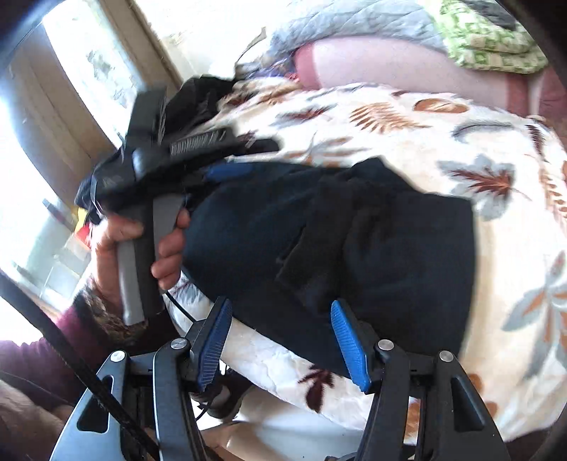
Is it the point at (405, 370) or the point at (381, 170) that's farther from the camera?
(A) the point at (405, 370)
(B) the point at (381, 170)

B

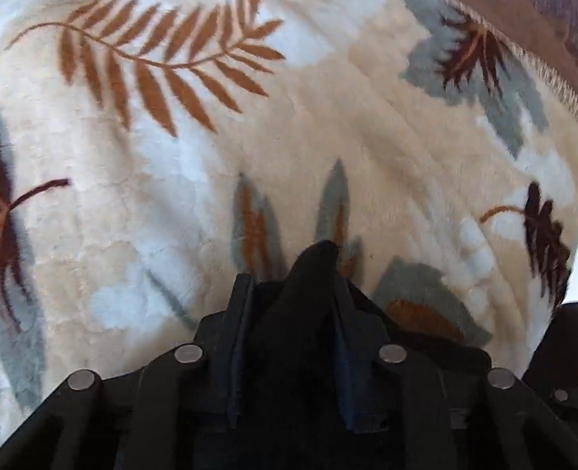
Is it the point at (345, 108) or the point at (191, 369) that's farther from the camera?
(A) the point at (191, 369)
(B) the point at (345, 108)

B

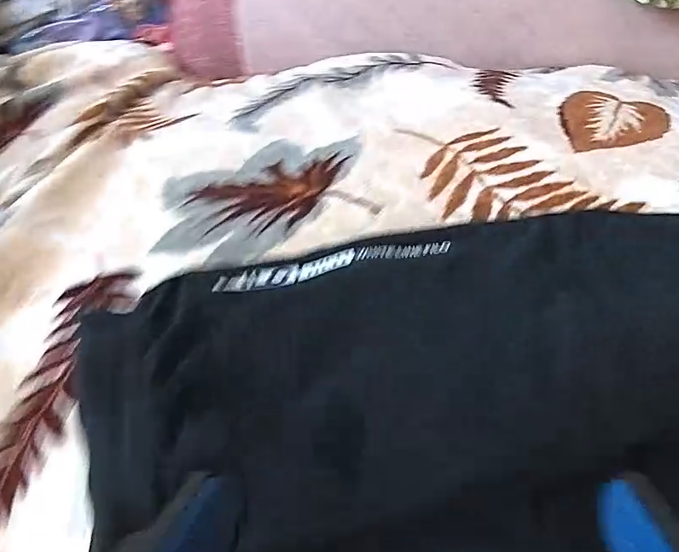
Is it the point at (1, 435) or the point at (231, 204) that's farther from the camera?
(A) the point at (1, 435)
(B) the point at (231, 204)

B

